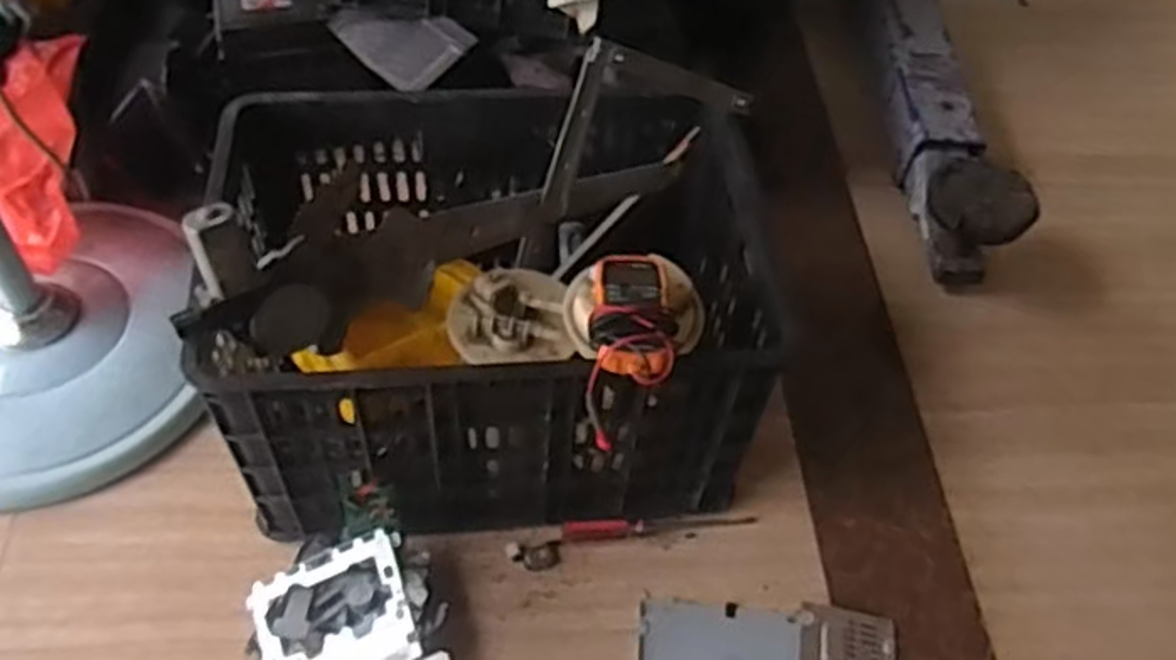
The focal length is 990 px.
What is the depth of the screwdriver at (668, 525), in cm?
101.3
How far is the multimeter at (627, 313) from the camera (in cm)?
81.1
